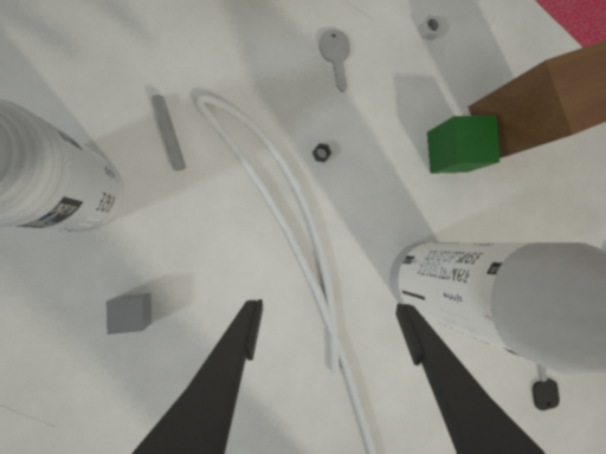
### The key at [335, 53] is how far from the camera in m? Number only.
0.259

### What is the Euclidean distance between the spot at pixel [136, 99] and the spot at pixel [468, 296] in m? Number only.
0.251

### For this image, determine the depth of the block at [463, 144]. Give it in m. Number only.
0.240

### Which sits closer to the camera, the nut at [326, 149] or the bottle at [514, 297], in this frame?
bottle

